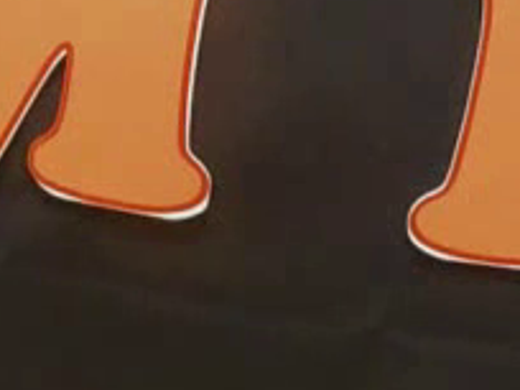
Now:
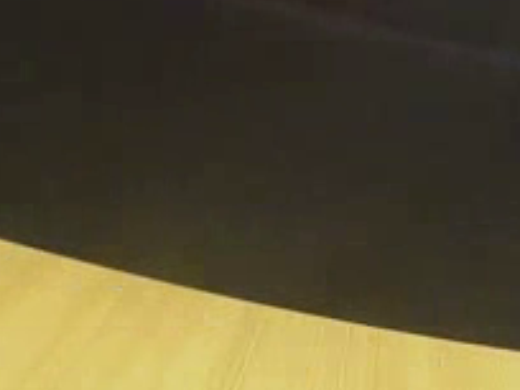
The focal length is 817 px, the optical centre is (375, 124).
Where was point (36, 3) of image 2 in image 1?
out of view
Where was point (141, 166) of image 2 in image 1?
out of view
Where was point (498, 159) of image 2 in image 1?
out of view
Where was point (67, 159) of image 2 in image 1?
out of view
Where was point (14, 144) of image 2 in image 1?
out of view
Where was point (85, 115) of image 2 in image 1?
out of view
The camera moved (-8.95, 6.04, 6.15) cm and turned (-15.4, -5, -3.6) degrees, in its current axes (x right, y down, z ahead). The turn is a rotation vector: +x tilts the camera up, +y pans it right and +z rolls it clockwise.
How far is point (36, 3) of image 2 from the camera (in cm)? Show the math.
Match in image 1: out of view, so can't triangulate
Depth by eye ≈ 60.6 cm
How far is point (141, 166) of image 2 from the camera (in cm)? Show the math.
Match in image 1: out of view, so can't triangulate
Depth by eye ≈ 65.3 cm
